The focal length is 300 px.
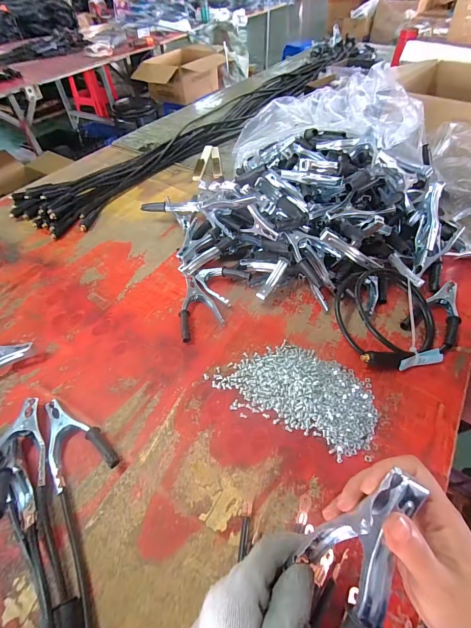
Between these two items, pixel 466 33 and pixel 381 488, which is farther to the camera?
pixel 466 33

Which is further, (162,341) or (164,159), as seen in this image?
(164,159)

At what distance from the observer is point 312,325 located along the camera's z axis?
1.821 feet

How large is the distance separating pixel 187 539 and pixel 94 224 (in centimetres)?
72.1

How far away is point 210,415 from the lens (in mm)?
458

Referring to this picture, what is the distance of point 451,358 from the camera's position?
1.654 ft

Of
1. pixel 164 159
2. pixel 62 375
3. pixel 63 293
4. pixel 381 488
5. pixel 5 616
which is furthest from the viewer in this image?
pixel 164 159

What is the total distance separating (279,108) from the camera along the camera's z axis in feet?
2.72

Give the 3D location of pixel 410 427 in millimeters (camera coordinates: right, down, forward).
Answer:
(256, 167, 439)

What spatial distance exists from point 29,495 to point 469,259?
0.92m

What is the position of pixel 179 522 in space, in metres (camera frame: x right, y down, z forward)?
(-0.070, 0.260, 0.375)

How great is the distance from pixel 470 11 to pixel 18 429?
1.76 meters

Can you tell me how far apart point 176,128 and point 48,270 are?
0.78 m

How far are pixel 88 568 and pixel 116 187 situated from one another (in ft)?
2.83

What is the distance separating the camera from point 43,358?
53.3cm

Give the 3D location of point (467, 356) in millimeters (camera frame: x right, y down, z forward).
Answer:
(392, 71, 507)

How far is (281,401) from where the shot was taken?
45.7 centimetres

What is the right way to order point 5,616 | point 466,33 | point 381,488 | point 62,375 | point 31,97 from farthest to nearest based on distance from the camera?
point 31,97, point 466,33, point 62,375, point 5,616, point 381,488

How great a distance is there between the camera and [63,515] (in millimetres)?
382

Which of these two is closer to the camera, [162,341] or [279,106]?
[162,341]

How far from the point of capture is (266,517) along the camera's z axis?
37.4cm

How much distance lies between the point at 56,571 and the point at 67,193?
32.78 inches

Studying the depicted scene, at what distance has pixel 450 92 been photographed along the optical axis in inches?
38.07
